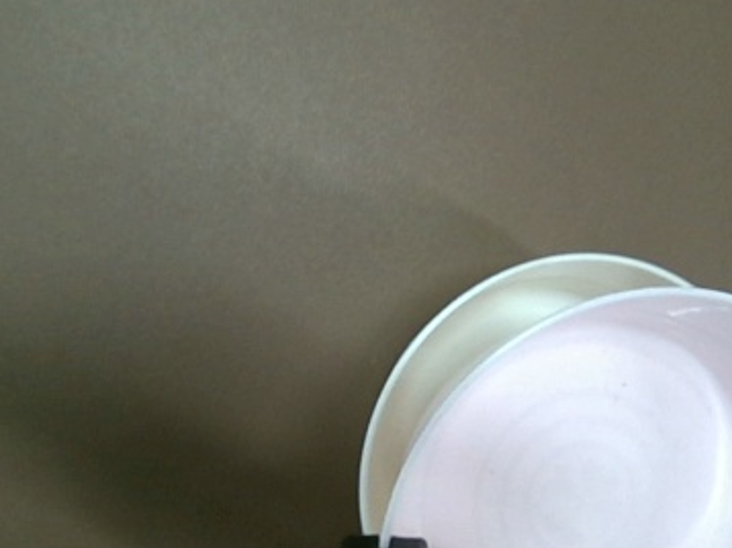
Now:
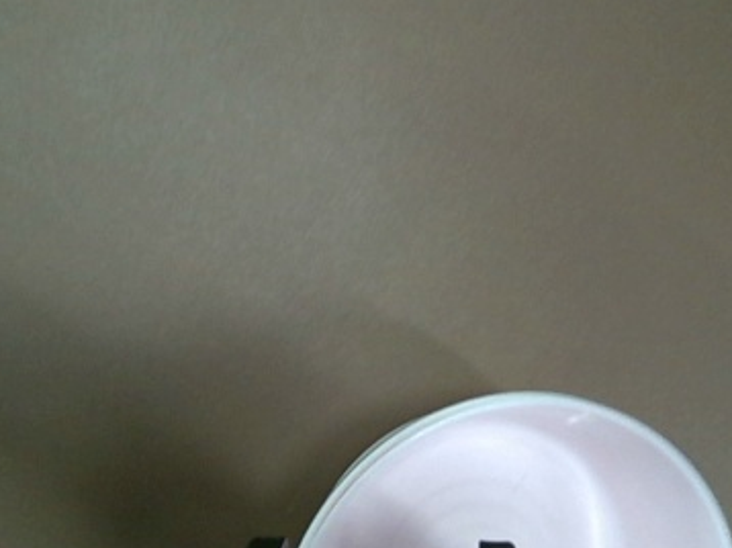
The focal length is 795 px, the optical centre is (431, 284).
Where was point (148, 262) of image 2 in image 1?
[229, 121]
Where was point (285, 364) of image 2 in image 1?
[363, 218]
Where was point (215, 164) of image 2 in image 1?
[288, 23]
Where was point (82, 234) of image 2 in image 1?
[166, 94]
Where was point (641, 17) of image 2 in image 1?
out of view
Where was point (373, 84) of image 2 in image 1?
out of view
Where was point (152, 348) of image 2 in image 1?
[238, 204]
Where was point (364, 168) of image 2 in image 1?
[430, 25]
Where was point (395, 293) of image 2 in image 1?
[464, 147]
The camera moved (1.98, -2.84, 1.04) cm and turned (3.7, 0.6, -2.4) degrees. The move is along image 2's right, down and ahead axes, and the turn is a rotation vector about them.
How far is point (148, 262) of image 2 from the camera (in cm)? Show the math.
Match in image 1: (229, 121)
Lens distortion: small
With the camera's turn undone = (229, 121) rotated by (-3.7, -0.6, 2.4) degrees = (228, 165)
Shift in y = 165 - 262 = -97 px
Pixels from centre = 165 - 284 = -119 px
Depth = (focal length · move down - pixels from centre · move ahead) / shift = (795 · (-2.84) - (-119) · 1.04) / (-97) = (-2257.8 - (-123.76)) / (-97) = -2134.04 / (-97) = 22.0 cm
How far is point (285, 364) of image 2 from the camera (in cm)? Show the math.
Match in image 1: (363, 218)
Lens distortion: small
With the camera's turn undone = (363, 218) rotated by (-3.7, -0.6, 2.4) degrees = (357, 266)
Shift in y = 266 - 364 = -98 px
Pixels from centre = 266 - 284 = -18 px
Depth = (focal length · move down - pixels from centre · move ahead) / shift = (795 · (-2.84) - (-18) · 1.04) / (-98) = (-2257.8 - (-18.72)) / (-98) = -2239.08 / (-98) = 22.8 cm
